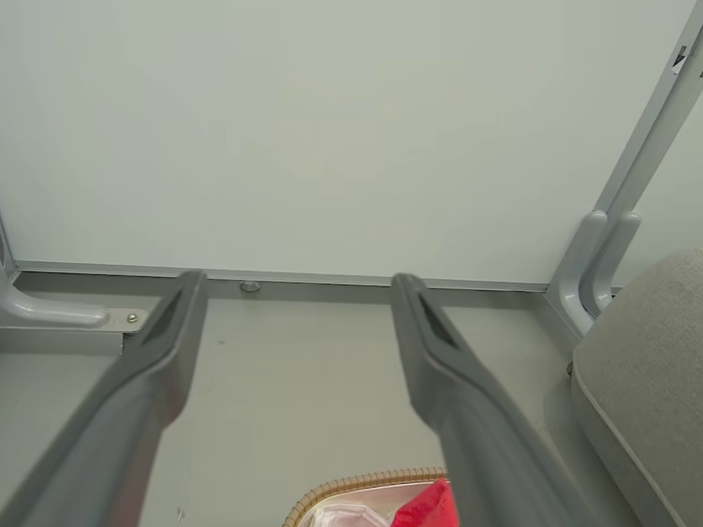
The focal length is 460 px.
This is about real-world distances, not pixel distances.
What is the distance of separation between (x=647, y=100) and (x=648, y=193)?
174mm

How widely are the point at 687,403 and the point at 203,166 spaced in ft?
2.216

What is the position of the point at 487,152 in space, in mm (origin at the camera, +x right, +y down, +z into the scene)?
(210, -174, 755)

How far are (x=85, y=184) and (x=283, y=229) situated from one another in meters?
0.318

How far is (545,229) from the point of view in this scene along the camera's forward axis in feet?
2.830

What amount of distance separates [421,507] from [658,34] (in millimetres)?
721

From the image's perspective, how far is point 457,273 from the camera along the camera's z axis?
0.886m

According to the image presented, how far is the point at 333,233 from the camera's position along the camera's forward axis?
787mm

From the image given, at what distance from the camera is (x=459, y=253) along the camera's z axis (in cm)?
85.8

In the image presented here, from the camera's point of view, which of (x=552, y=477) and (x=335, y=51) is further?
(x=335, y=51)

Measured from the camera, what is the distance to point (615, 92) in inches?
29.14

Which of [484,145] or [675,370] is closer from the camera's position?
[675,370]

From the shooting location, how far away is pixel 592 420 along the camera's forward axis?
638 mm

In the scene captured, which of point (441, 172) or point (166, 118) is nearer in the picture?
point (166, 118)

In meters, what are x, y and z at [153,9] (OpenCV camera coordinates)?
(-0.247, -0.320, 0.554)

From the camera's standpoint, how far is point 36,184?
0.638 metres

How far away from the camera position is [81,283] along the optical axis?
786 millimetres

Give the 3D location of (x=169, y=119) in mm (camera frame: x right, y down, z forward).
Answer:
(-257, -207, 630)

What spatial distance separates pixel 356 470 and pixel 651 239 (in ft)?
2.332

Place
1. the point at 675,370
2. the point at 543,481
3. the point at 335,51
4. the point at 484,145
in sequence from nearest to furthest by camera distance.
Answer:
the point at 543,481
the point at 675,370
the point at 335,51
the point at 484,145

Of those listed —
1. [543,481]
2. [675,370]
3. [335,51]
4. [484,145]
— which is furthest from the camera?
[484,145]

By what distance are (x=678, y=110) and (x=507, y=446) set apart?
89.6 centimetres

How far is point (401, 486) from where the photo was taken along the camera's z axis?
0.453 meters
